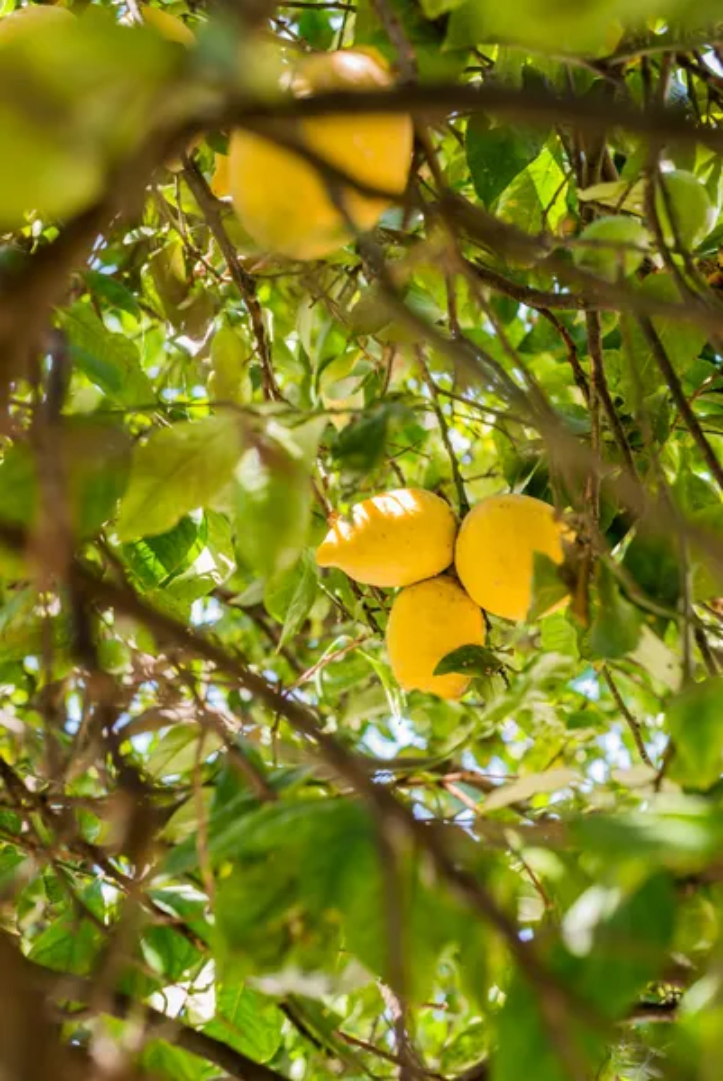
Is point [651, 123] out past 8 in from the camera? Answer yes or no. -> Yes.
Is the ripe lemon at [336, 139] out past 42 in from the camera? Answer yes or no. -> No.
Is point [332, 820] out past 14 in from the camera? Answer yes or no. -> Yes.
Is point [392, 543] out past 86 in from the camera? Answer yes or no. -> No.
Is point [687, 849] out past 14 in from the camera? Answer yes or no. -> Yes.
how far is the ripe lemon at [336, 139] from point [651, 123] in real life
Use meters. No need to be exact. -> 0.22
